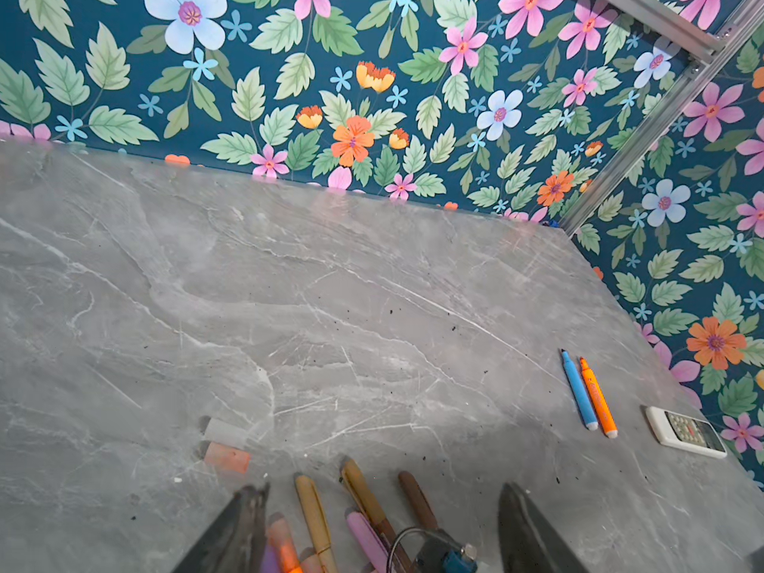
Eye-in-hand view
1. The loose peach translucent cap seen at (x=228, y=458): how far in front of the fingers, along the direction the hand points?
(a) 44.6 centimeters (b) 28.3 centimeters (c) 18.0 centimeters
c
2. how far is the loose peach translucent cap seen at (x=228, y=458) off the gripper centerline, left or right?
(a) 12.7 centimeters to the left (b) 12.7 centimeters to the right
a
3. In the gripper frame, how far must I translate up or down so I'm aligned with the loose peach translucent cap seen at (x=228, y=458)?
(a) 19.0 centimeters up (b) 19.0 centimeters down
b
